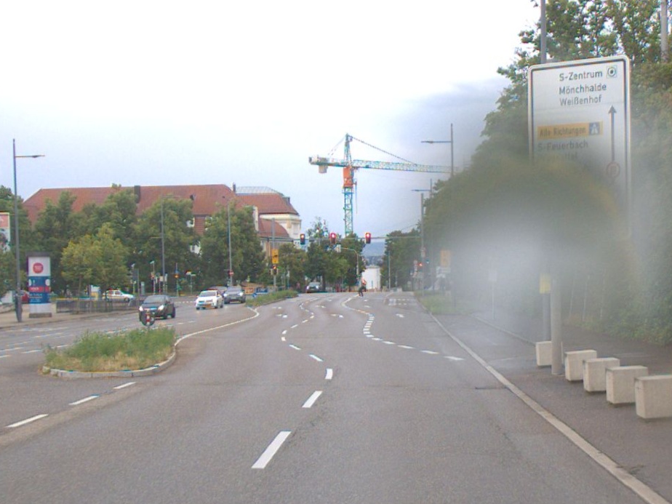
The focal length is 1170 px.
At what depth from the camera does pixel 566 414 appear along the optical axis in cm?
1464

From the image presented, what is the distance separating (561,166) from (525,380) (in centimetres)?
400

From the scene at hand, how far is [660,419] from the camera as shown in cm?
1327

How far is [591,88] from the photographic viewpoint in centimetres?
2115

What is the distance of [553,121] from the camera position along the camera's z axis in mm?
21627

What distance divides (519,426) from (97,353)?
43.5ft

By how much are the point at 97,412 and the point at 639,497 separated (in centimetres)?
879

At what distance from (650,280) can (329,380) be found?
14171mm

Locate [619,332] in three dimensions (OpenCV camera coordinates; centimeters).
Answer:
(822, 221, 3354)

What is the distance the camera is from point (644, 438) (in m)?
11.8

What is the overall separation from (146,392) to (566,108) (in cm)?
904

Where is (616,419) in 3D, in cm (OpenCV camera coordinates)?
(334, 190, 1375)

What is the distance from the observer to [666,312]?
31167 millimetres

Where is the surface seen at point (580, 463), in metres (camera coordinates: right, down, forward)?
(2.23, 1.84, 10.53)

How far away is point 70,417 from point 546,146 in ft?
34.6

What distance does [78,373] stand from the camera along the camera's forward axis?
75.4 feet

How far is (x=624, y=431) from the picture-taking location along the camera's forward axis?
1254 cm

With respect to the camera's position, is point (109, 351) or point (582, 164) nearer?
point (582, 164)

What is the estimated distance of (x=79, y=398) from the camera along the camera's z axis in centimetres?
1759
